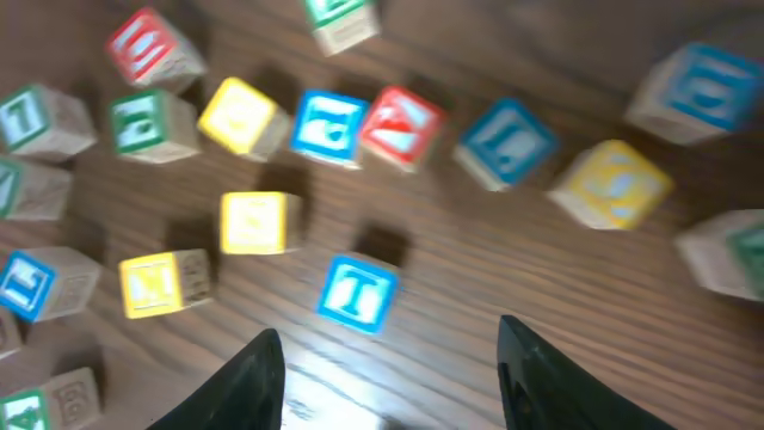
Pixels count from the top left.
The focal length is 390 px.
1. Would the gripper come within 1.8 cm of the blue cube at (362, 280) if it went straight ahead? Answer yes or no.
No.
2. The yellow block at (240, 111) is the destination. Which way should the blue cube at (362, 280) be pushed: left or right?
left
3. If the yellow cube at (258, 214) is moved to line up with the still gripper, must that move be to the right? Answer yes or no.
Yes.
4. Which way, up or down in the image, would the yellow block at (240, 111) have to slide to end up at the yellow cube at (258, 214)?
down
